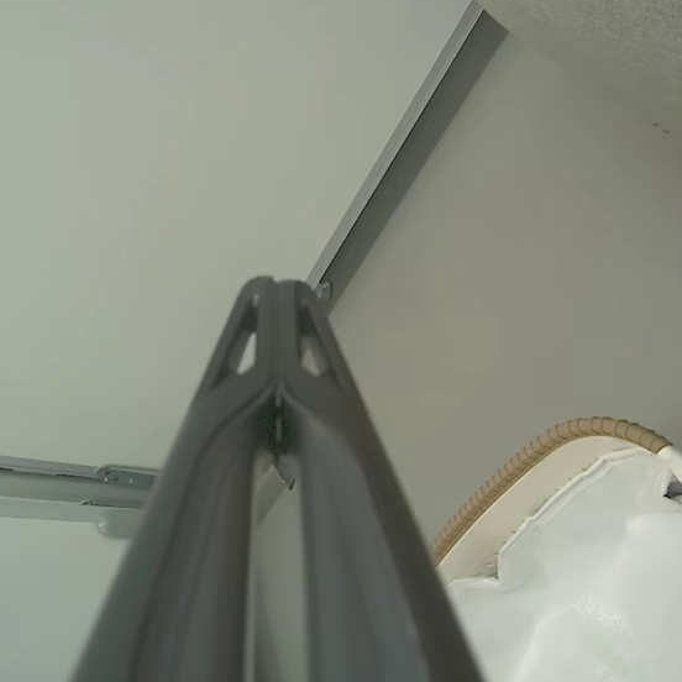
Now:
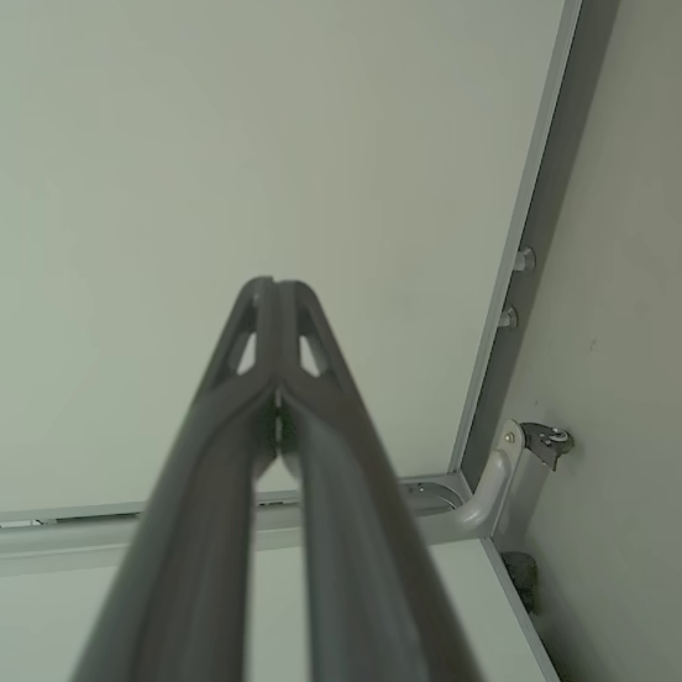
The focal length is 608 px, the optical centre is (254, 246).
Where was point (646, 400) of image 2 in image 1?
[388, 440]
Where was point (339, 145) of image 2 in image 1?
[193, 125]
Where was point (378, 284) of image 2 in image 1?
[188, 273]
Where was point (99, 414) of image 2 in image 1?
out of view
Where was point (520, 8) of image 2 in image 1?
[394, 60]
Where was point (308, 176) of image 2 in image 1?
[153, 144]
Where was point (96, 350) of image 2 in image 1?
out of view
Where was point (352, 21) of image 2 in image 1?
[245, 9]
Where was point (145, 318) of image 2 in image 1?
out of view
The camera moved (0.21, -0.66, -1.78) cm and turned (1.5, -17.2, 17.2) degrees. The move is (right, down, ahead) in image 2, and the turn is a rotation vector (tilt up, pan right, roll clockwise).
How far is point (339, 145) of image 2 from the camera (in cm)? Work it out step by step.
Match in image 1: (193, 125)
Lens distortion: small
Without the rotation = (193, 125) rotated by (-1.5, 17.2, -17.2) degrees = (343, 137)
Disparity in y = 137 - 145 = -8 px, too small to triangulate
Depth ≈ 68.3 cm
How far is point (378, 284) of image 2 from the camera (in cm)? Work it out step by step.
Match in image 1: (188, 273)
Lens distortion: small
Without the rotation = (188, 273) rotated by (-1.5, 17.2, -17.2) degrees = (383, 280)
Disparity in x = 383 - 378 = 5 px, too small to triangulate
Depth ≈ 77.4 cm
